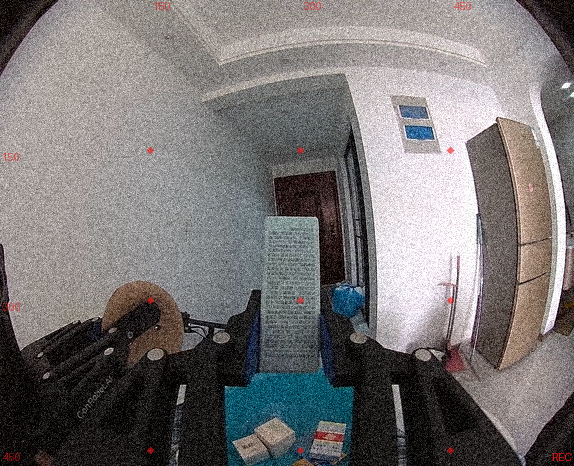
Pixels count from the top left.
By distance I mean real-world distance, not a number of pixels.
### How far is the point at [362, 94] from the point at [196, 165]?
1.41 m

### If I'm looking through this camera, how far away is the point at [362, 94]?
1.36 m

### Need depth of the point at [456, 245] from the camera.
1.30 m

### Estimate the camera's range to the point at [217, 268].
1.82 m

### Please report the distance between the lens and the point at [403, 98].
1.29 m

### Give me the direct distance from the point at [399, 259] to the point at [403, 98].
1.26 m

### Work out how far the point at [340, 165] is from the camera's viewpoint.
3.24 m

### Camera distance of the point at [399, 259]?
1.40 m

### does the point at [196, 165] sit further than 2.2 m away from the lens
No

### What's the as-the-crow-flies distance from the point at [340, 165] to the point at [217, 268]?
2.47 m

